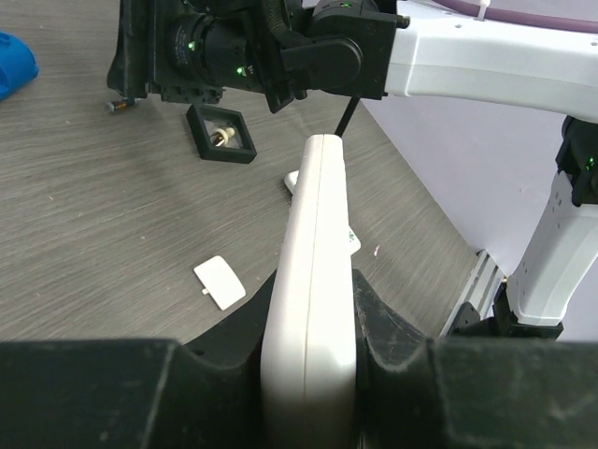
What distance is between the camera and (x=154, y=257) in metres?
0.375

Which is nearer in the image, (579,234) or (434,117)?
(579,234)

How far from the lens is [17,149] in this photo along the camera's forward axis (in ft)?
1.149

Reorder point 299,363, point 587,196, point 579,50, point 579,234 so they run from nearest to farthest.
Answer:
point 299,363
point 579,50
point 587,196
point 579,234

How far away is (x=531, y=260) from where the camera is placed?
43.1 cm

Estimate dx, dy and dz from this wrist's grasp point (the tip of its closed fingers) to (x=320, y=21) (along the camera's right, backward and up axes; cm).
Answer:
(0.9, -12.0, 15.4)

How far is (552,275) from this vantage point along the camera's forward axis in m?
0.411

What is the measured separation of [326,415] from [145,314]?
0.309m

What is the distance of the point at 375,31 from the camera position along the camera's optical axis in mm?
266

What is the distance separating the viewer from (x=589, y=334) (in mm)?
749

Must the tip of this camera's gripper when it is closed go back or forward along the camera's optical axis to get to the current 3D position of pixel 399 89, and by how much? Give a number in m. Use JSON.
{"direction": "forward", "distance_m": 0.142}

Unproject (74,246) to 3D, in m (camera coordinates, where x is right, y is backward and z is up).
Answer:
(-0.182, -0.337, -0.018)

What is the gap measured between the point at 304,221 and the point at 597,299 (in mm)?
848

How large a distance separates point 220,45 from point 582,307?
80.1cm

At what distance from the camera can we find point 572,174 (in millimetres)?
351

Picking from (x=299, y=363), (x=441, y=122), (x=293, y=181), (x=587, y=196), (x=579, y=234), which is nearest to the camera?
(x=299, y=363)

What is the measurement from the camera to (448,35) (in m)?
0.268

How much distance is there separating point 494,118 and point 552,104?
475 mm

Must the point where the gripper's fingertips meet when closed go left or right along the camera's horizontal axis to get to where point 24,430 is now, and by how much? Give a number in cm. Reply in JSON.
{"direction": "left", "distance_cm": 2.6}

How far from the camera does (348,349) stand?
0.231 feet

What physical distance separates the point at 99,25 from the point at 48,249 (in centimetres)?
30.1

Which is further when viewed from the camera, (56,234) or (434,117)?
(434,117)

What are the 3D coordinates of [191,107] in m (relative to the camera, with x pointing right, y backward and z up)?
(-0.128, -0.488, 0.140)

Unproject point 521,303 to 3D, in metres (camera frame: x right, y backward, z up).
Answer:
(0.262, -0.457, -0.093)

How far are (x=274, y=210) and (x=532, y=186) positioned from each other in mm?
519

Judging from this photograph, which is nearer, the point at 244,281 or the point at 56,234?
the point at 56,234

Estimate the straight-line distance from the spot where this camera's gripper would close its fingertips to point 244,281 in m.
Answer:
0.281
